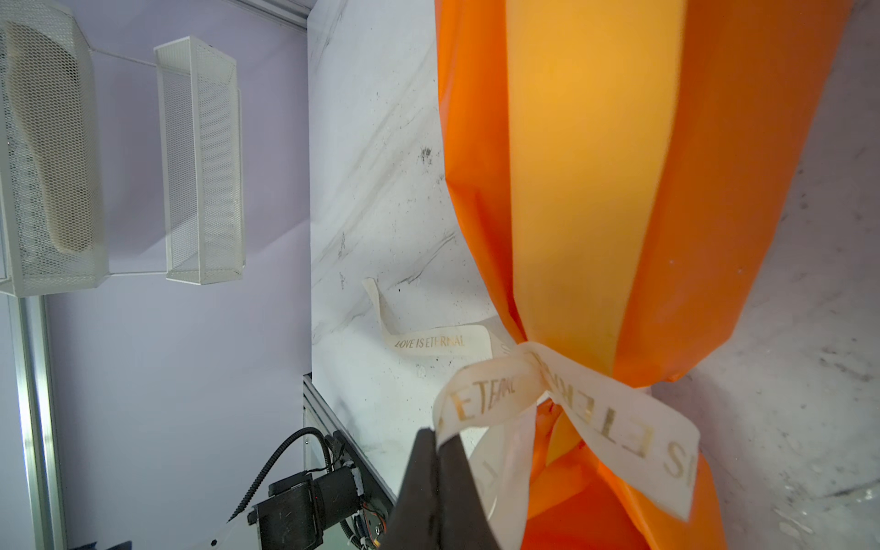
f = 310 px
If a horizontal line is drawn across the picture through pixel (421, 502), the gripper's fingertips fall above it.
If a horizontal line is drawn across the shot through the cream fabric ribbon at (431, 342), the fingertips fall below it.
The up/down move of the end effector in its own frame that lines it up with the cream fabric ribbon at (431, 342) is 120 millimetres down.
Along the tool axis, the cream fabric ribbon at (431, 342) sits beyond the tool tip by 188 millimetres.
